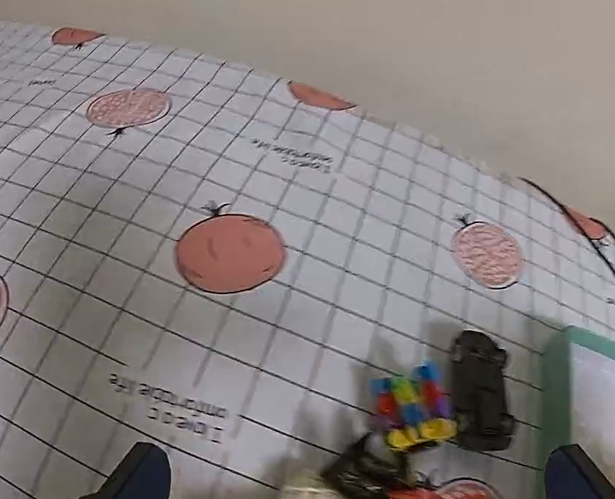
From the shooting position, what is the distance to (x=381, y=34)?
0.391 meters

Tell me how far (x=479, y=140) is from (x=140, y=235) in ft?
1.098

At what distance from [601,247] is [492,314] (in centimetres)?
19.1

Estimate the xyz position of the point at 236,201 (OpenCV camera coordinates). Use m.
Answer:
(-0.050, -0.034, 0.310)

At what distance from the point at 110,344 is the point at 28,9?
0.496 meters

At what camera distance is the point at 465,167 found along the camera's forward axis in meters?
0.395

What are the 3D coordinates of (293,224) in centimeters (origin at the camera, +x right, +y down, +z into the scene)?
(-1.0, -1.7, 30.7)

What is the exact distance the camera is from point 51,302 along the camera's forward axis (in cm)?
23.5

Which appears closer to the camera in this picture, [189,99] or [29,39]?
[189,99]

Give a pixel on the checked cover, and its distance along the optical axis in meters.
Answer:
(170, 394), 0.218 meters

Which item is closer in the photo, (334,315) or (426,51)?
(334,315)

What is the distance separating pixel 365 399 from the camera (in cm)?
23.9

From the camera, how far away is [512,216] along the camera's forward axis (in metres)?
0.371

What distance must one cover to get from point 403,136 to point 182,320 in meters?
0.264

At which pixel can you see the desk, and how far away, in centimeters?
[78, 226], 27.1 centimeters

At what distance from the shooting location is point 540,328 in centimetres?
30.0

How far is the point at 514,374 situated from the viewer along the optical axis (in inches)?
10.61

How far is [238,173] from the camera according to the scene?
327 millimetres

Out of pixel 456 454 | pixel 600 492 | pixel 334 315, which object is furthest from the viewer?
pixel 334 315
